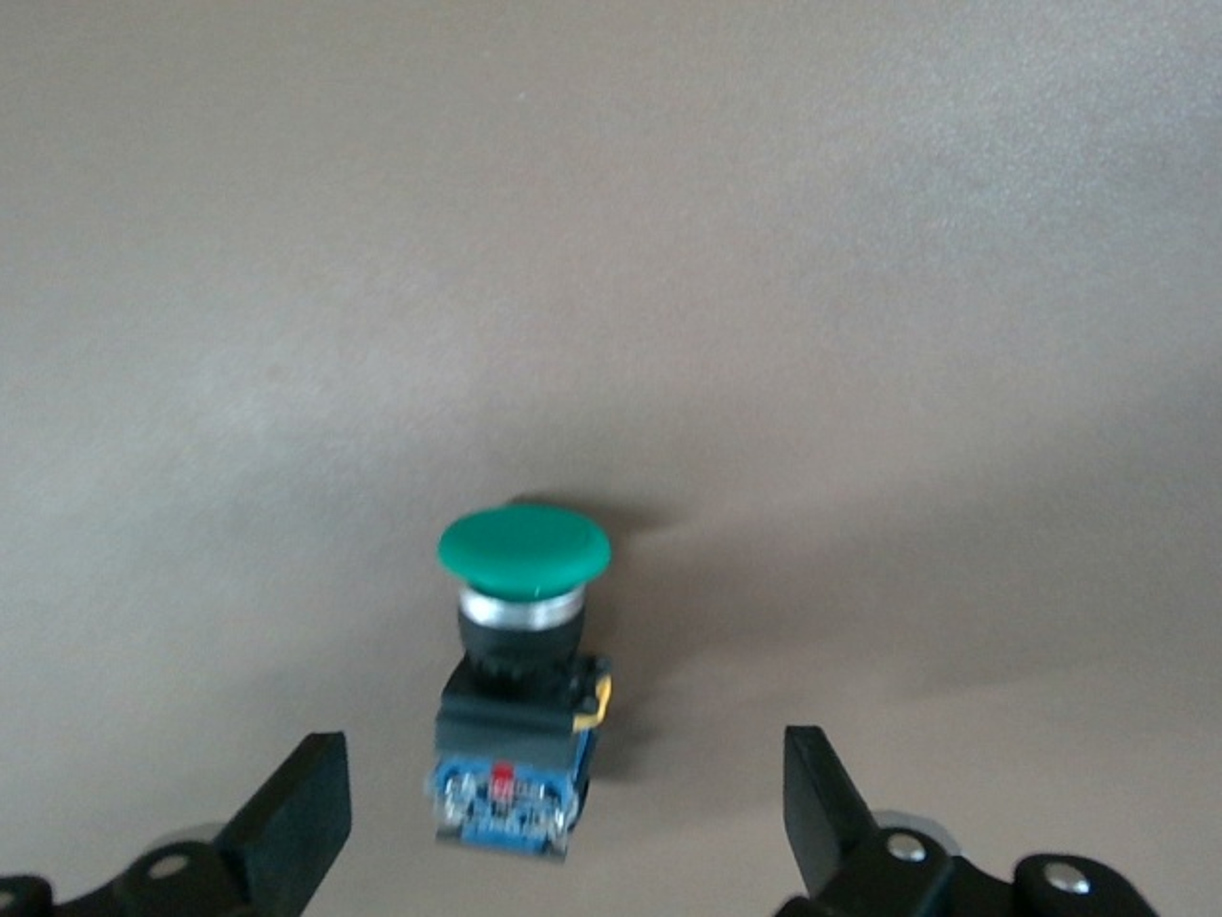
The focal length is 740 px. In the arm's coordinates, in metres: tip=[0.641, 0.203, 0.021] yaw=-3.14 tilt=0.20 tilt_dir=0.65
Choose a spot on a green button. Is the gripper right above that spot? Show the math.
Green button: pixel (520, 553)
Going straight down, the gripper lands at: (574, 735)
Offset right in the picture ≈ -0.012 m
Offset up in the picture ≈ 0.043 m
Picture right, in the arm's axes = (cos(yaw), sin(yaw)) = (cos(-3.14), sin(-3.14)) = (-1.000, -0.002)
Picture up, in the arm's axes = (-sin(yaw), cos(yaw)) = (0.002, -1.000)
Move = offset right * picture right + offset up * picture up = -0.012 * (-1.000, -0.002) + 0.043 * (0.002, -1.000) = (0.012, -0.043) m
Target = tip + move = (0.641, 0.203) + (0.012, -0.043) = (0.653, 0.160) m
Distance to move = sqrt(0.012^2 + (-0.043)^2) = 0.045 m
Lined up (within 0.02 m)? 0.045 >= 0.02, so no
